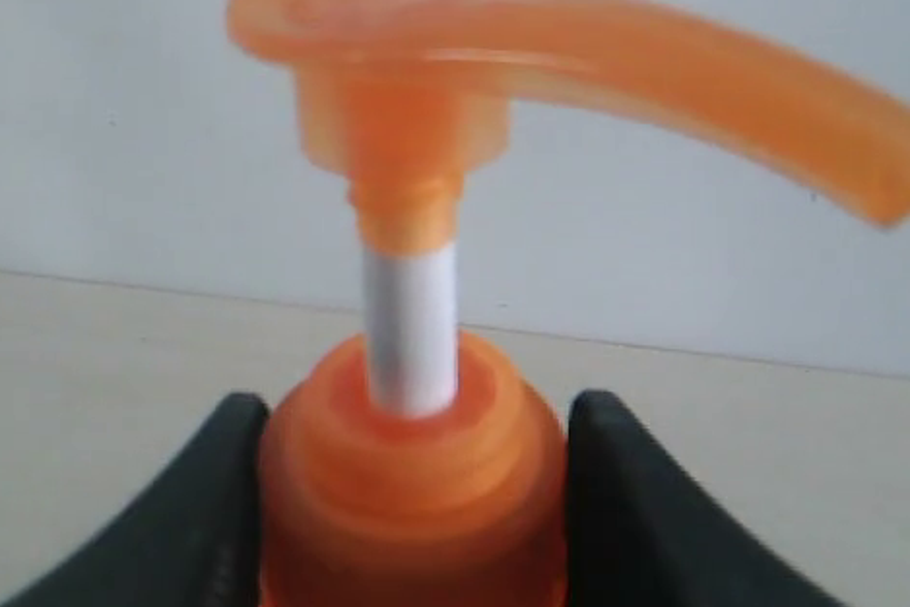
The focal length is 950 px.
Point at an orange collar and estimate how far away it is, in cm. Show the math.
Location: (416, 542)
Edges: (265, 524), (562, 518)
Apparent size = sqrt((562 - 265)^2 + (524 - 518)^2) = 297 px
Physical size: about 3.1 cm
Distance = focal length * physical size / apparent size = 950 * 3.1 / 297 = 9.9 cm
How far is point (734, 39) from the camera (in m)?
0.419
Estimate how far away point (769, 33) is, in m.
0.418
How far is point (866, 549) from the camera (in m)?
0.404
